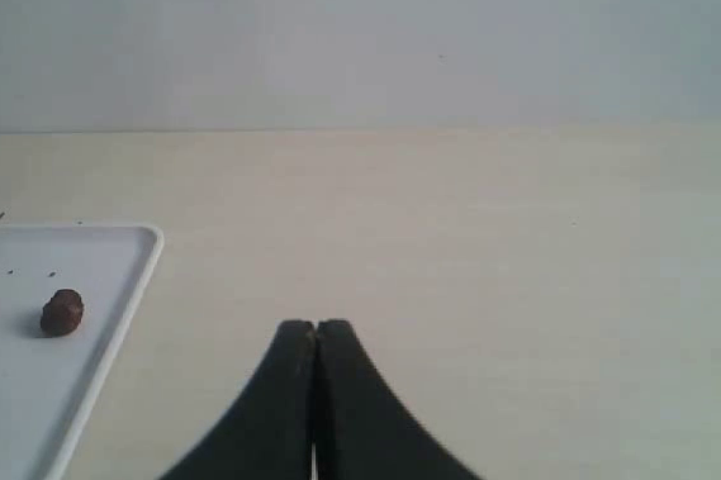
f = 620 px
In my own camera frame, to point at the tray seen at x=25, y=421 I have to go down.
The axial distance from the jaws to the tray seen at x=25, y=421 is nineteen centimetres.
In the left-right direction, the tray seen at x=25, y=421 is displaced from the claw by sixteen centimetres left.
